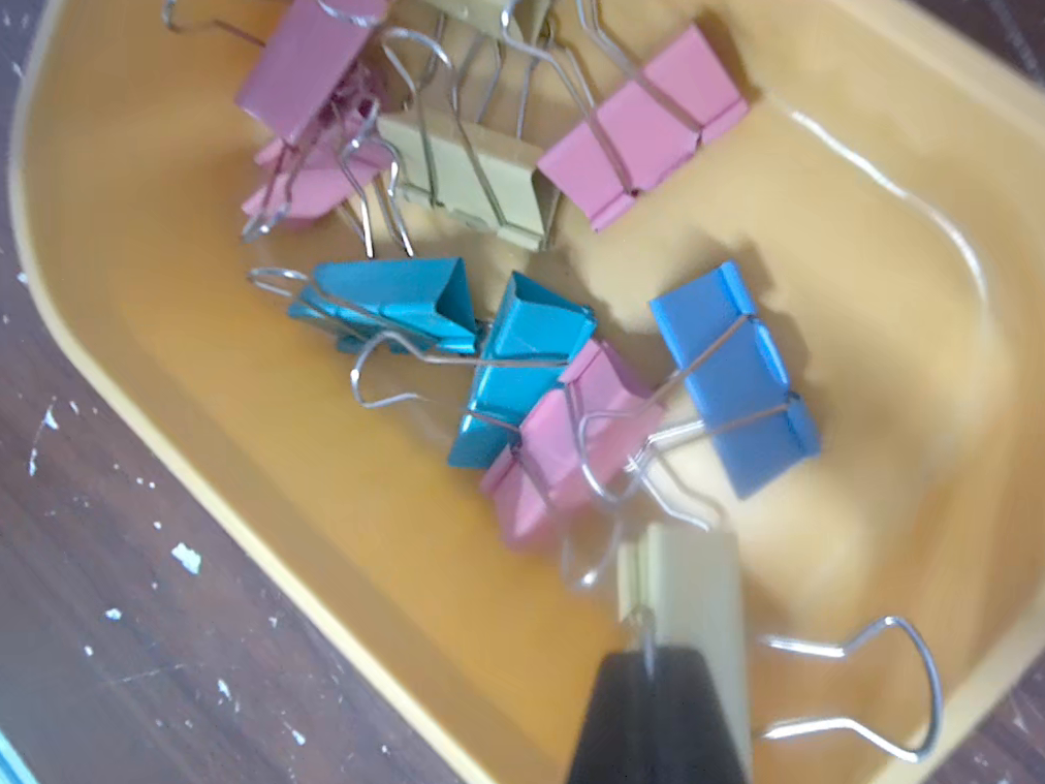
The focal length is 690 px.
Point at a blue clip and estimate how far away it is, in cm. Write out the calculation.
Position in the image: (709, 325)
Edge pixels: (693, 399), (781, 358)
Apparent span = √((781 − 693)² + (399 − 358)²) = 97 px
Actual span ≈ 2.5 cm
Depth = focal length × actual span ÷ apparent span = 690 × 2.5 ÷ 97 = 17.8 cm
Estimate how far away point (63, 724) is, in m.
0.286
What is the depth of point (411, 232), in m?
0.216
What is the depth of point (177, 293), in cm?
20.4
